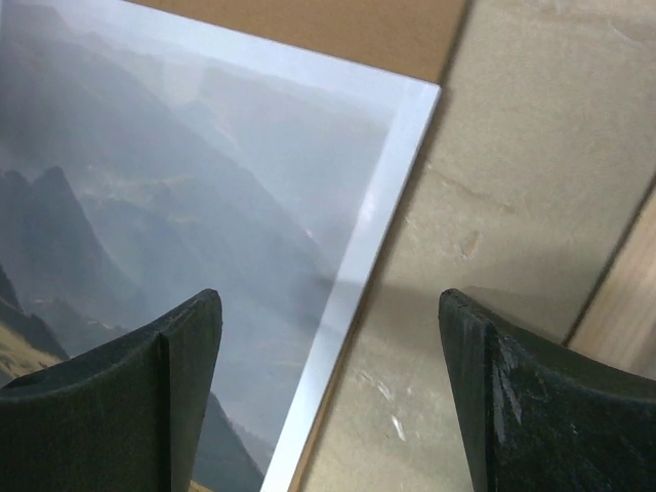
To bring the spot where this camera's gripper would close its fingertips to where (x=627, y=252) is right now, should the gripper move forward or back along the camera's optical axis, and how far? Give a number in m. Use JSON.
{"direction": "back", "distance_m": 0.039}

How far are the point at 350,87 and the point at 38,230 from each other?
0.223 m

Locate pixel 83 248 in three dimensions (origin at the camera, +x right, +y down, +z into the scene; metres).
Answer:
(-0.138, 0.002, 0.252)

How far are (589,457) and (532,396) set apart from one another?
1.8 cm

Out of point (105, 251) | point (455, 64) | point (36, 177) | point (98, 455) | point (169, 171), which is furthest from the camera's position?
point (36, 177)

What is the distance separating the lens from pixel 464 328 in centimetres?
12.0

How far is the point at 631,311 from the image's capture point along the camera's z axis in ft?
0.393

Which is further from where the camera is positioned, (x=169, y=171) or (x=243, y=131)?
(x=169, y=171)

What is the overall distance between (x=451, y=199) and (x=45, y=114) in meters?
0.246

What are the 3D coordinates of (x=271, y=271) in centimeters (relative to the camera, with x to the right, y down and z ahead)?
(-2.4, 1.1, 18.6)

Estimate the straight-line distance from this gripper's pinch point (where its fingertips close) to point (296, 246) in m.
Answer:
0.037

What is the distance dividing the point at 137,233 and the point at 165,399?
0.484 feet

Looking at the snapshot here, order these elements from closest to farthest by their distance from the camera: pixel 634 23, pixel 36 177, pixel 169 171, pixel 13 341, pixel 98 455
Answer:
pixel 98 455, pixel 634 23, pixel 169 171, pixel 36 177, pixel 13 341

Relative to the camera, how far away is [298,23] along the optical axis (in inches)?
6.84

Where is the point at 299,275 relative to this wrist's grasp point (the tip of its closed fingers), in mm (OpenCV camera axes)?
(-12, -6, 30)

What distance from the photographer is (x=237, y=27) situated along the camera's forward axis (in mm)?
189

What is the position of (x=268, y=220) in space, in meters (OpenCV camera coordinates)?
(-0.025, -0.010, 0.186)

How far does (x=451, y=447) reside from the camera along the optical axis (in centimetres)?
15.2

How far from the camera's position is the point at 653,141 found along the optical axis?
0.391 ft

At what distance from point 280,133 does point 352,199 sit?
0.138 ft

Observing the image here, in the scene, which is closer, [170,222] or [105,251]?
[170,222]

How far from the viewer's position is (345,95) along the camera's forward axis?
165 millimetres

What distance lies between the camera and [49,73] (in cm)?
25.9

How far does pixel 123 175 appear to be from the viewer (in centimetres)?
23.1

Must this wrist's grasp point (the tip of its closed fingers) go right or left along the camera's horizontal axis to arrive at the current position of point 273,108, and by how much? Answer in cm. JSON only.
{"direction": "left", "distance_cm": 2.3}

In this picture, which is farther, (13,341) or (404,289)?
(13,341)

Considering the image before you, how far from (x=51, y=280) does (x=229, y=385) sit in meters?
0.148
